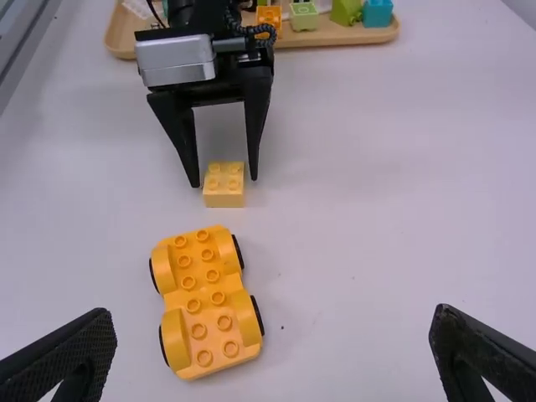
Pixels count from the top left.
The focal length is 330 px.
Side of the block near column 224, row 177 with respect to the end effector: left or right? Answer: left
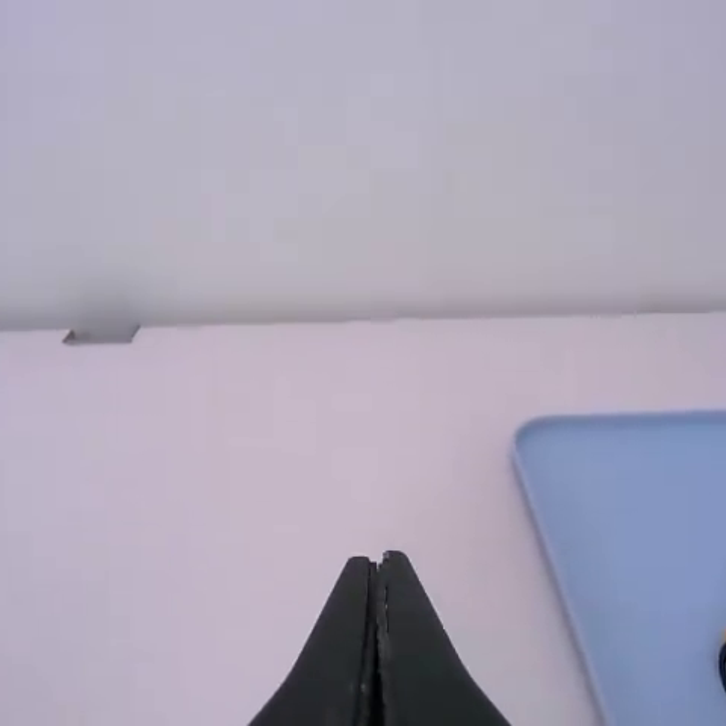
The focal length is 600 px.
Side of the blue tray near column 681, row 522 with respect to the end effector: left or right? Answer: right
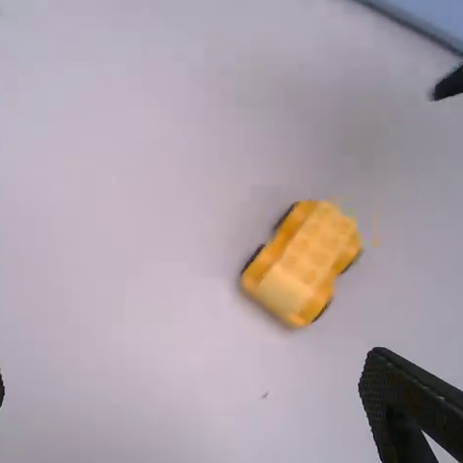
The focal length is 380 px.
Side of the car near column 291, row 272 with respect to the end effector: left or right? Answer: right
